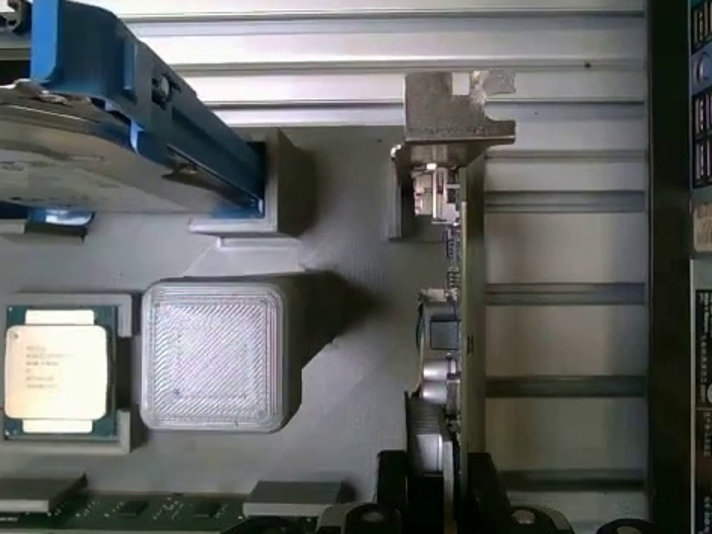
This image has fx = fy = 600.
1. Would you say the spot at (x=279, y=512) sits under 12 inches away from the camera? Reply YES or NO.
YES
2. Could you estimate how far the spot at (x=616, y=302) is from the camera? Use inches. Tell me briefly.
9 inches.
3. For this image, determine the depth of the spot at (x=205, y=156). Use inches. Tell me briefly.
Looks like 6 inches.
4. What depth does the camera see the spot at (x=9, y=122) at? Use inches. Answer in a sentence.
That's 4 inches.
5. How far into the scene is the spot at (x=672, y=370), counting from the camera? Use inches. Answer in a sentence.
I'd estimate 9 inches.
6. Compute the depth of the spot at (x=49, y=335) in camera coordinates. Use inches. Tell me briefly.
Estimated at 9 inches.
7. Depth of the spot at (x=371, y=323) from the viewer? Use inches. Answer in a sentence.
It's about 9 inches away.
